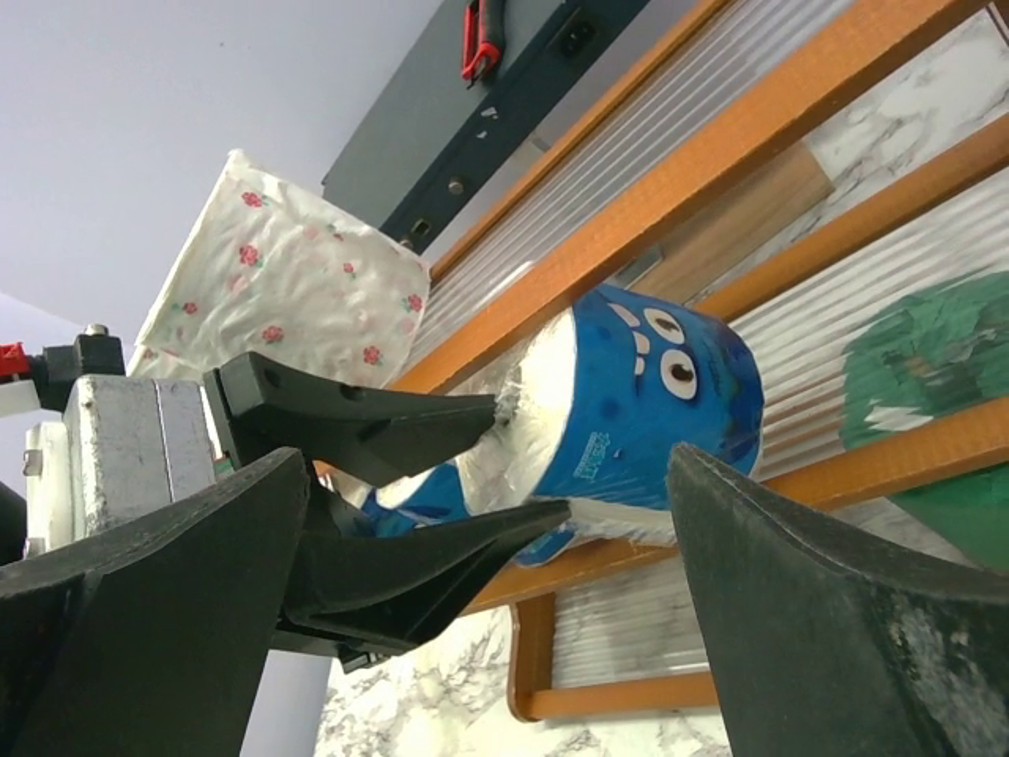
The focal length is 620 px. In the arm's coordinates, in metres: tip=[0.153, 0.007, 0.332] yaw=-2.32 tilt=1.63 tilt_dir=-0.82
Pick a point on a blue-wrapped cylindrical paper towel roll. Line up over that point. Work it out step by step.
Blue-wrapped cylindrical paper towel roll: pixel (628, 377)
Where the gripper would land: (559, 498)
Offset right in the picture: about -0.002 m
Offset up in the picture: about 0.072 m
Picture right, in the arm's axes = (cos(yaw), sin(yaw)) = (cos(-2.32), sin(-2.32)) = (-0.681, -0.732)
Picture up, in the arm's axes = (-sin(yaw), cos(yaw)) = (0.732, -0.681)
Move = offset right * picture right + offset up * picture up = -0.002 * (-0.681, -0.732) + 0.072 * (0.732, -0.681) = (0.054, -0.048) m
Goal = tip + move = (0.153, 0.007) + (0.054, -0.048) = (0.207, -0.041) m
Distance to move = sqrt(0.054^2 + (-0.048)^2) = 0.072 m
Already lined up (within 0.02 m)? 0.072 >= 0.02, so no
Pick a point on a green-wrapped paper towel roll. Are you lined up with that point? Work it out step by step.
Green-wrapped paper towel roll: pixel (930, 358)
Where the gripper would land: (559, 498)
Offset right in the picture: about 0.069 m
Offset up in the picture: about 0.097 m
Picture right, in the arm's axes = (cos(yaw), sin(yaw)) = (cos(-2.32), sin(-2.32)) = (-0.681, -0.732)
Picture up, in the arm's axes = (-sin(yaw), cos(yaw)) = (0.732, -0.681)
Move = offset right * picture right + offset up * picture up = 0.069 * (-0.681, -0.732) + 0.097 * (0.732, -0.681) = (0.024, -0.117) m
Goal = tip + move = (0.153, 0.007) + (0.024, -0.117) = (0.177, -0.110) m
Distance to move = sqrt(0.024^2 + (-0.117)^2) = 0.119 m
Lined up (within 0.02 m)? 0.119 >= 0.02, so no
